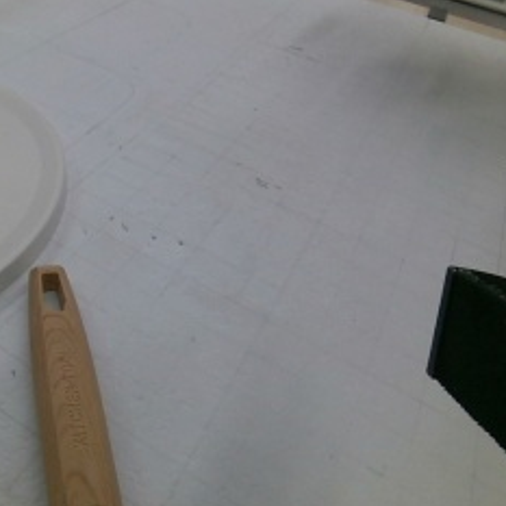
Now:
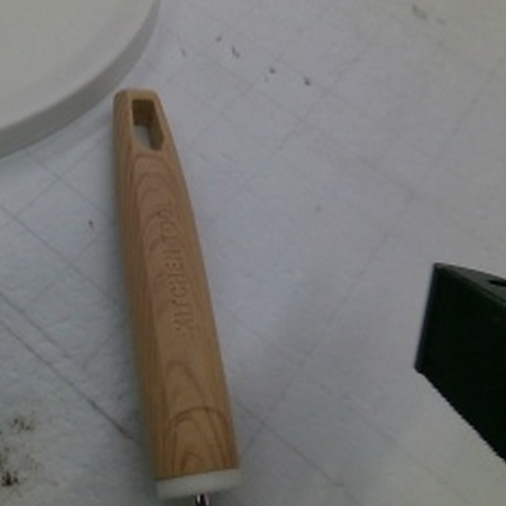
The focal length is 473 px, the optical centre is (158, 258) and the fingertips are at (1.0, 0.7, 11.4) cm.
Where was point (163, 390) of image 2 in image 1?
[64, 497]
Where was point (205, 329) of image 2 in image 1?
[97, 443]
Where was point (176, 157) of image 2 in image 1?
[78, 313]
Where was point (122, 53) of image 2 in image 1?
[35, 239]
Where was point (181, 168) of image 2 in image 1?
[81, 321]
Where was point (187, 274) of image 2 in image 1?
[83, 403]
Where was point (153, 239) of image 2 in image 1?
[56, 379]
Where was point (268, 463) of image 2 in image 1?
out of view
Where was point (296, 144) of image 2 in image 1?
[174, 291]
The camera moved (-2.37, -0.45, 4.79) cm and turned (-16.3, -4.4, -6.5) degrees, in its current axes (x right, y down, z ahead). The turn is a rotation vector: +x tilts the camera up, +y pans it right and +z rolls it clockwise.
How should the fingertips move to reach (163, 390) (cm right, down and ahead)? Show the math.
Same point in image 1: (64, 497)
Lens distortion: small
With the camera's turn undone = (64, 497) rotated by (16.3, 4.4, 6.5) degrees = (92, 335)
Disparity in x = 92 - 163 = -71 px
Pixels from centre = 92 - 158 = -66 px
Depth = (focal length · move right - pixels from centre · move ahead) / disparity = (473 · (-2.37) - (-66) · 4.79) / (-71) = (-1121.01 - (-316.14)) / (-71) = -804.87 / (-71) = 11.3 cm
Right of the camera = (x - centre x) · depth / focal length = (163 - 158) · 11.3 / 473 = 0.1 cm
Down from the camera = (y - centre y) · depth / focal length = (390 - 258) · 11.3 / 473 = 3.2 cm
Offset = (right, down, depth) - fingertips = (0.1, 3.2, 11.3) - (1.0, 0.7, 11.4) = (-0.9, 2.5, -0.1) cm
Between the fingers? no
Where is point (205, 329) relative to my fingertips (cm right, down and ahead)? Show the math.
Same point in image 1: (97, 443)
Lens distortion: small
With the camera's turn undone = (97, 443) rotated by (16.3, 4.4, 6.5) degrees = (125, 294)
Disparity in x = 125 - 205 = -80 px
Pixels from centre = 125 - 158 = -33 px
Depth = (focal length · move right - pixels from centre · move ahead) / disparity = (473 · (-2.37) - (-33) · 4.79) / (-80) = (-1121.01 - (-158.07)) / (-80) = -962.94 / (-80) = 12.0 cm
Right of the camera = (x - centre x) · depth / focal length = (205 - 158) · 12.0 / 473 = 1.2 cm
Down from the camera = (y - centre y) · depth / focal length = (329 - 258) · 12.0 / 473 = 1.8 cm
Offset = (right, down, depth) - fingertips = (1.2, 1.8, 12.0) - (1.0, 0.7, 11.4) = (0.2, 1.1, 0.6) cm
Between the fingers? maybe
